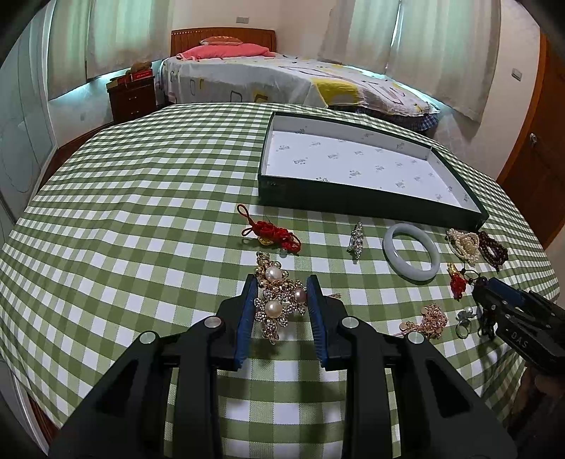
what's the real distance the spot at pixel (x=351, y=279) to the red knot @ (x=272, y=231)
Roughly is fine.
8 cm
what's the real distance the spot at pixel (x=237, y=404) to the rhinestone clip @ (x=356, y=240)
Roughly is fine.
16 cm
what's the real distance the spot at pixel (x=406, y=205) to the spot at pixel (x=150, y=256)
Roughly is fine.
25 cm
